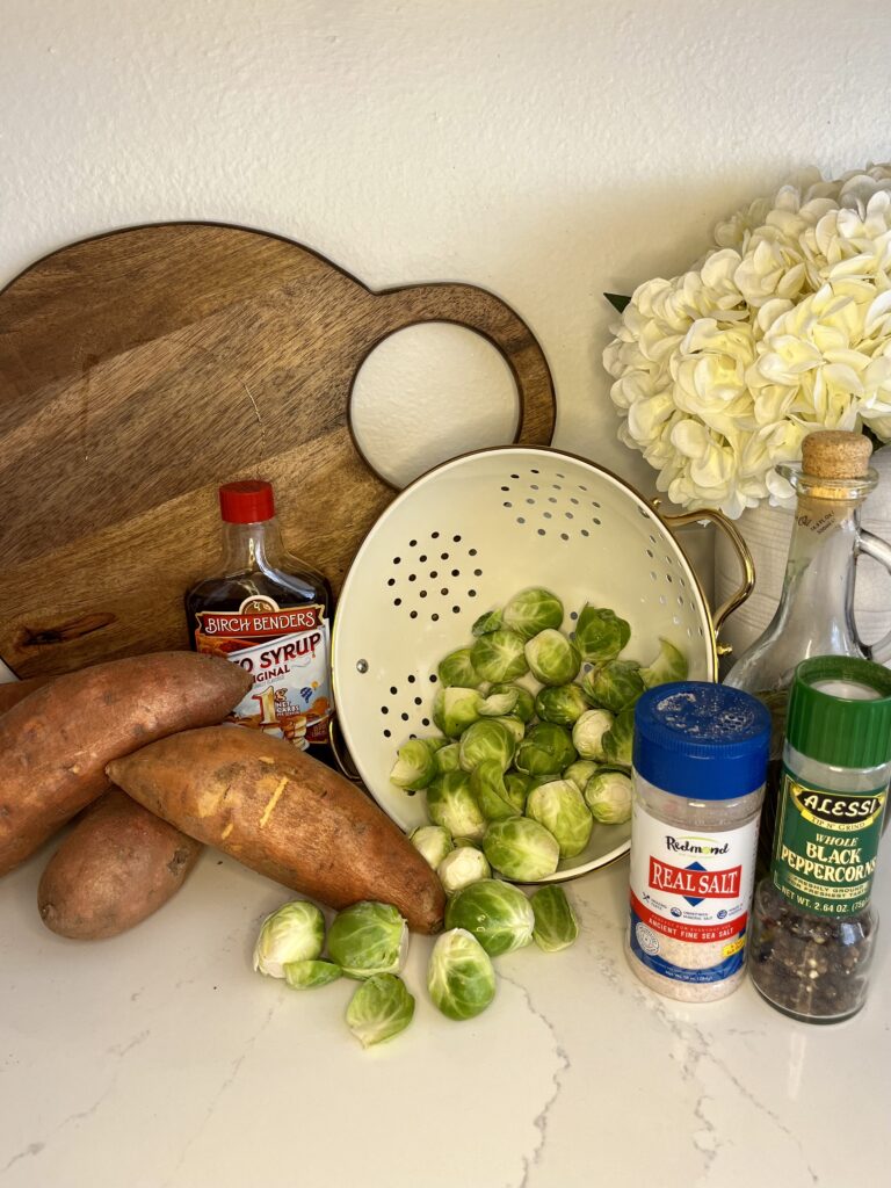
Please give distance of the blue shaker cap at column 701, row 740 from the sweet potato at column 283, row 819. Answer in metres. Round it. About 0.21 metres
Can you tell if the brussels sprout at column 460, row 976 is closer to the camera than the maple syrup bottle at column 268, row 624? Yes
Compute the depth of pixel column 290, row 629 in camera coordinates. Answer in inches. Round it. About 31 inches
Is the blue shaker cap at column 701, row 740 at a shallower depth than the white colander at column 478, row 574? Yes
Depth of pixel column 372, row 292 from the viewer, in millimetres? About 790 millimetres
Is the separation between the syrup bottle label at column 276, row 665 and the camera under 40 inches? Yes
